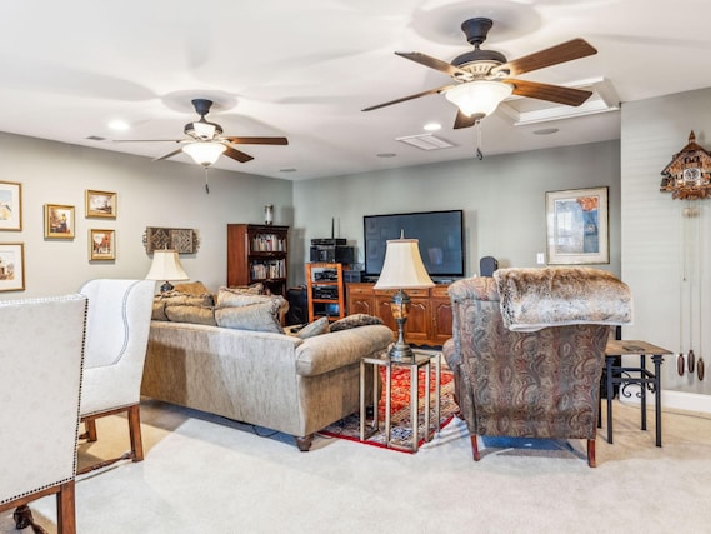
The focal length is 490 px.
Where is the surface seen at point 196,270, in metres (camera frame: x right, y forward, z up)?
(-1.98, 6.09, -0.05)

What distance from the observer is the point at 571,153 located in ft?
17.6

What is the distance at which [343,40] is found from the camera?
2650 millimetres

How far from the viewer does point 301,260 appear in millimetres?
7565

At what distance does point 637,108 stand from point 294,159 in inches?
141

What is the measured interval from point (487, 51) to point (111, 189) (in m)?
4.26

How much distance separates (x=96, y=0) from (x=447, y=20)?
165 centimetres

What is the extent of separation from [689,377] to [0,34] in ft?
15.8

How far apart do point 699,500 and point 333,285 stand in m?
4.86

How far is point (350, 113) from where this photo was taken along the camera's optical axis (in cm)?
400

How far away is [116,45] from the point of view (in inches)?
104

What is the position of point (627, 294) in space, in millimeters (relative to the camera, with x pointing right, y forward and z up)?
(1266, 2292, -127)

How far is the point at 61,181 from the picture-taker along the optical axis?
4775 mm

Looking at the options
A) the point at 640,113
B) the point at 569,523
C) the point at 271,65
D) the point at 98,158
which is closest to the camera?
the point at 569,523

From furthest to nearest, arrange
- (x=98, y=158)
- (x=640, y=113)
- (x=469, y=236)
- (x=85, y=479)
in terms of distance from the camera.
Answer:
(x=469, y=236), (x=98, y=158), (x=640, y=113), (x=85, y=479)

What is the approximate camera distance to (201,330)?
321cm

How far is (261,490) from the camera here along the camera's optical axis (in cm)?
237

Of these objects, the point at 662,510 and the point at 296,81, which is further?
the point at 296,81

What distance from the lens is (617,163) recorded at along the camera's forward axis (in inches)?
201

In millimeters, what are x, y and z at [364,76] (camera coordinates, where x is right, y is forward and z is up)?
(56, 3186, 1236)

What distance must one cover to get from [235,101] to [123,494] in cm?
268

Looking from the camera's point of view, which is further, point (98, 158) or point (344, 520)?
point (98, 158)

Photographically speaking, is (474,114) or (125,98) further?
(125,98)
